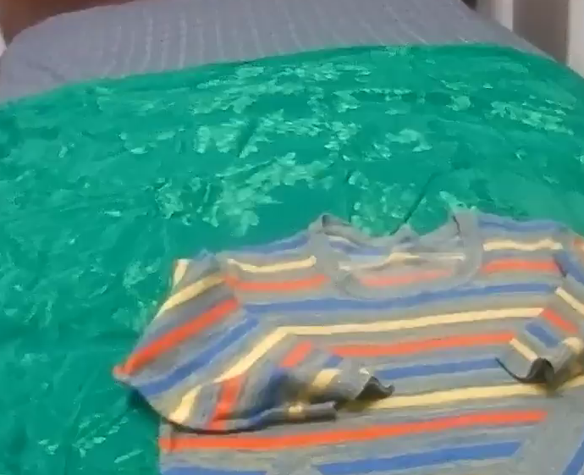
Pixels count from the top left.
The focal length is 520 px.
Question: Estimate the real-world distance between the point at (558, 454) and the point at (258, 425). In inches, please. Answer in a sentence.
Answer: The point at (558, 454) and the point at (258, 425) sit about 8.1in from each other.

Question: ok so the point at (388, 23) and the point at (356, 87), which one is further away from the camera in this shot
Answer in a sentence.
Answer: Of the point at (388, 23) and the point at (356, 87), the more remote from the camera is the point at (388, 23).

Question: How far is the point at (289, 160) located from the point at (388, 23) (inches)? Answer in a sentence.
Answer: In the real scene, the point at (289, 160) and the point at (388, 23) are separated by 33.9in, point to point.

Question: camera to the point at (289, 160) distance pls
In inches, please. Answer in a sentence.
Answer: The distance from the camera to the point at (289, 160) is 26.7in.

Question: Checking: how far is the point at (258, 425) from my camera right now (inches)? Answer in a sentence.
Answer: The point at (258, 425) lies at roughly 13.3in from the camera.

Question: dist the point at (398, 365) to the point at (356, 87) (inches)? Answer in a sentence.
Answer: The estimated distance from the point at (356, 87) to the point at (398, 365) is 25.2in.

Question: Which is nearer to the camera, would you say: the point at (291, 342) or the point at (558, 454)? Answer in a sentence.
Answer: Between the point at (291, 342) and the point at (558, 454), the one more in the foreground is the point at (558, 454).

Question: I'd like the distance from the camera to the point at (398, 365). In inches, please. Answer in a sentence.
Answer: The photo places the point at (398, 365) at a depth of 14.8in.

